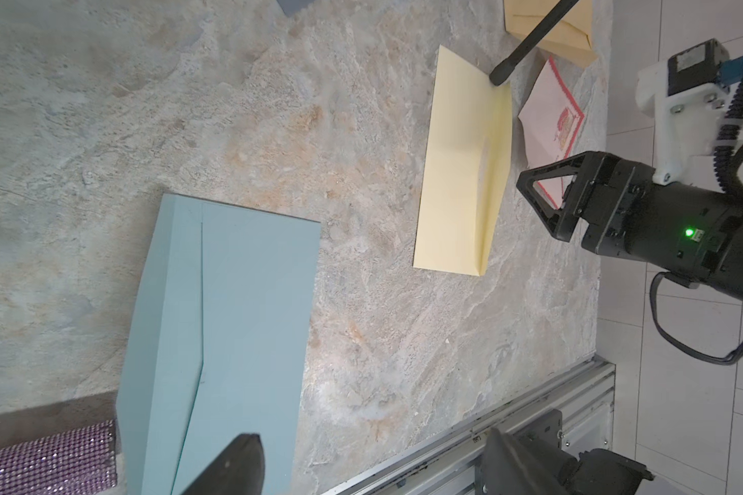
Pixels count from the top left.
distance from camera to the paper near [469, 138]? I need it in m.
Approx. 0.388 meters

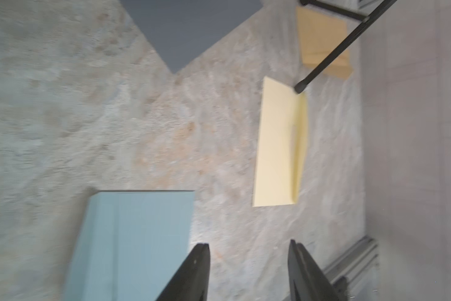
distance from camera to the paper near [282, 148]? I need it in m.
Approx. 0.397 meters

